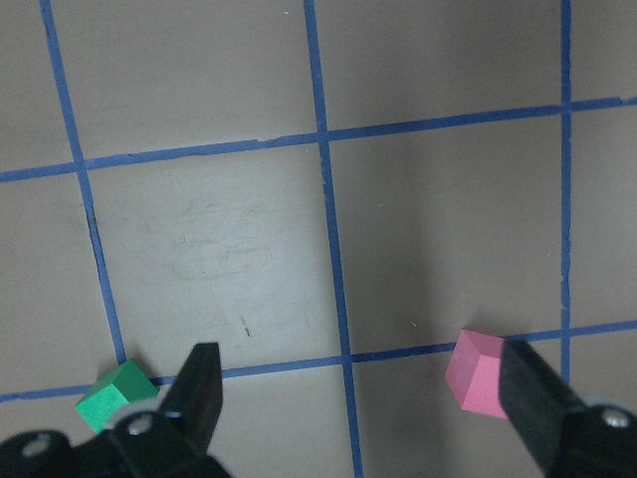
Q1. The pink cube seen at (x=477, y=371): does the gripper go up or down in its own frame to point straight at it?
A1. down

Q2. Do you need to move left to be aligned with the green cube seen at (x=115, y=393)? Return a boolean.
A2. true

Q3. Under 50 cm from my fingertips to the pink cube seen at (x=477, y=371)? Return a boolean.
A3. true

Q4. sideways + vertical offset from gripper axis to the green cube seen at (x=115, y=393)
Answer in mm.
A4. left 222 mm / down 171 mm

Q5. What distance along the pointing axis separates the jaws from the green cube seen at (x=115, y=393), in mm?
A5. 259 mm

